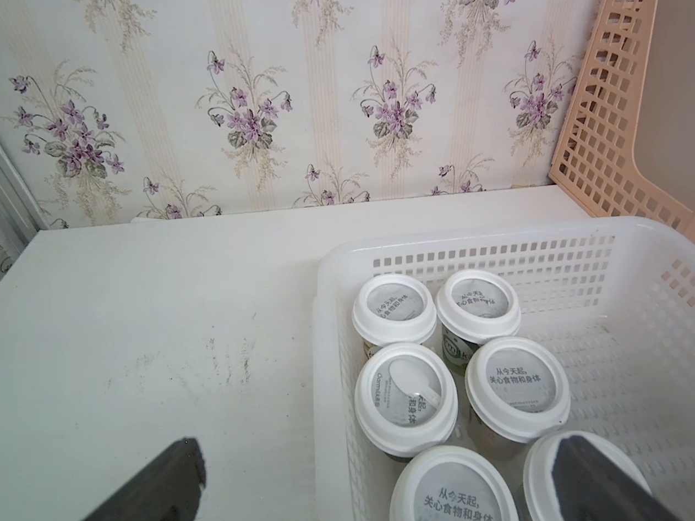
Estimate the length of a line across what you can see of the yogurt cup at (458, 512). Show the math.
True span ≈ 6.9 cm
Opposite edges: (389, 512), (516, 512)
Apparent span = 516 − 389 = 127 px
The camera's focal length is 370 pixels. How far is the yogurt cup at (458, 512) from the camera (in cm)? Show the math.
Distance = focal length × true span ÷ apparent span = 370 × 6.9 ÷ 127 = 20.1 cm
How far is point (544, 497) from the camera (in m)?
0.204
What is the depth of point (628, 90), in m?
0.481
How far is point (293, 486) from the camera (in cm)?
28.5
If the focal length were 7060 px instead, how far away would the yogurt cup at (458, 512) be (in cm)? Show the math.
Distance = focal length × true span ÷ apparent span = 7060 × 6.9 ÷ 127 = 383.6 cm
